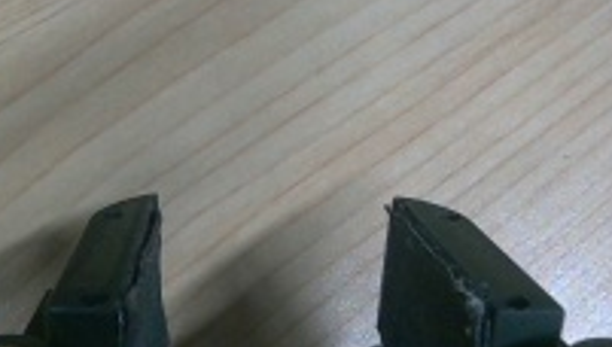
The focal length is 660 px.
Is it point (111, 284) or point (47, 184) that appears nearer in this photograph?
point (111, 284)

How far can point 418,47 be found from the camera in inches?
5.76

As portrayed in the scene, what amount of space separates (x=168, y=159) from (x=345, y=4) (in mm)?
51

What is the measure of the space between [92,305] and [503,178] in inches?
3.80

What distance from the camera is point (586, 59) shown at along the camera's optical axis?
0.156m

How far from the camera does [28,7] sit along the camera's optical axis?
127mm

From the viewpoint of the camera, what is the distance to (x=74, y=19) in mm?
129

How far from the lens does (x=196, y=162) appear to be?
0.126m

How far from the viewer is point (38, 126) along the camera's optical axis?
0.395 feet

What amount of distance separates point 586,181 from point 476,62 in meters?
0.033

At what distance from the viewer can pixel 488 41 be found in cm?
15.1

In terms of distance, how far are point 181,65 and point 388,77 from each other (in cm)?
4.3

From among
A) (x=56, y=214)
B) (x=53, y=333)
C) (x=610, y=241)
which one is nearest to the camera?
(x=53, y=333)

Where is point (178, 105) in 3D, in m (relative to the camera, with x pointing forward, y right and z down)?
(0.129, -0.025, -0.013)

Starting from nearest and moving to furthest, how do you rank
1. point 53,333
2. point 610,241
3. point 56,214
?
point 53,333 → point 56,214 → point 610,241

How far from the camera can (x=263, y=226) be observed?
0.126 m

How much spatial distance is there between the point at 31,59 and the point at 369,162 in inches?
2.73

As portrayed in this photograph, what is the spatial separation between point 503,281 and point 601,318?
0.230 ft

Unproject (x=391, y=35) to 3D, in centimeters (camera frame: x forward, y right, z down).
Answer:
(14.6, 1.7, -2.9)

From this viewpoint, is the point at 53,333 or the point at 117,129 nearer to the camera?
the point at 53,333

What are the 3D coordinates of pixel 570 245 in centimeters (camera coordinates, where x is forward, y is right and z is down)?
(14.1, 5.2, 1.5)

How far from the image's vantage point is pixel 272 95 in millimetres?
134

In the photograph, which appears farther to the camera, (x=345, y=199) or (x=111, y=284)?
(x=345, y=199)
